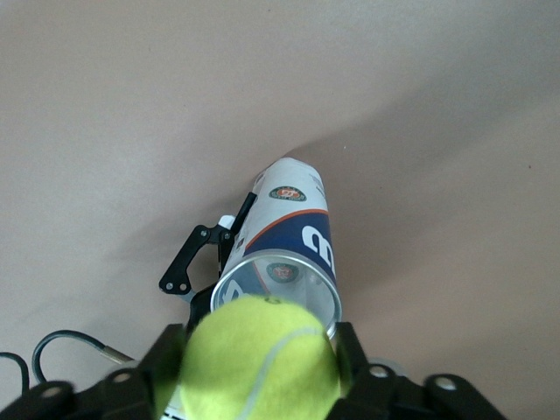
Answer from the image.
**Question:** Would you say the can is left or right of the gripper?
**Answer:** From what I can see, right.

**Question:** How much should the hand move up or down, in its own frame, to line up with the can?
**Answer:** Nudge it 3.3 cm up.

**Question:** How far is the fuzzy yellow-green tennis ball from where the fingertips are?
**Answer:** approx 3.8 cm

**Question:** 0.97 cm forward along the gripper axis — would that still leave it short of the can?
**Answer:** yes

